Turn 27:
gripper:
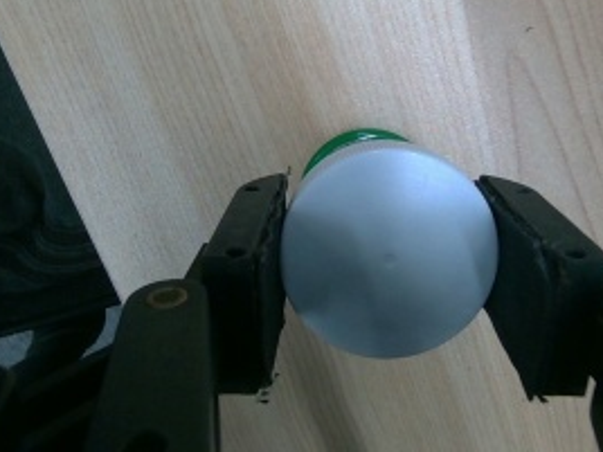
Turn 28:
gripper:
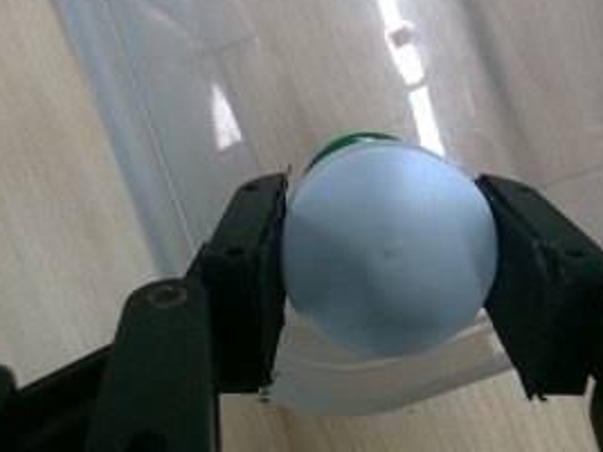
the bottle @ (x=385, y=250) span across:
3.7 cm
